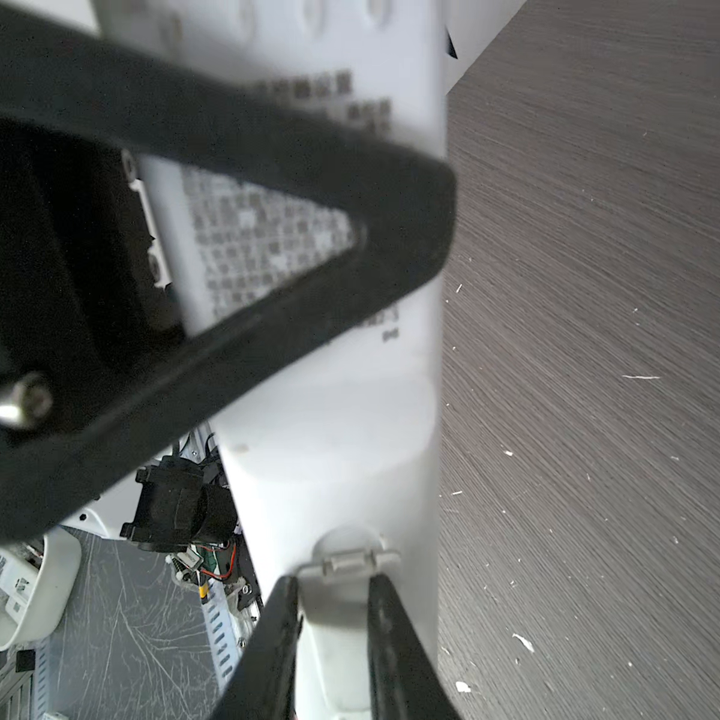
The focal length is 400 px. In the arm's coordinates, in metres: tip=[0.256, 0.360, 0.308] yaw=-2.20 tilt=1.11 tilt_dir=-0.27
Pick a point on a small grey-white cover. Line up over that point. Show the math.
Small grey-white cover: at (346, 599)
Going straight down, the gripper lands at: (330, 593)
Error right in the picture ≈ 0.003 m
Error up in the picture ≈ 0.000 m
Picture right, in the arm's axes = (cos(yaw), sin(yaw)) = (cos(-2.20), sin(-2.20)) = (-0.589, -0.808)
Picture up, in the arm's axes = (-sin(yaw), cos(yaw)) = (0.808, -0.589)
Move = error right * picture right + error up * picture up = 0.003 * (-0.589, -0.808) + 0.000 * (0.808, -0.589) = (-0.002, -0.002) m
New position = tip + move = (0.256, 0.360) + (-0.002, -0.002) = (0.254, 0.358) m
Length of the move = sqrt((-0.002)^2 + (-0.002)^2) = 0.003 m
Lined up already (within 0.02 m)? 0.003 < 0.02, so yes
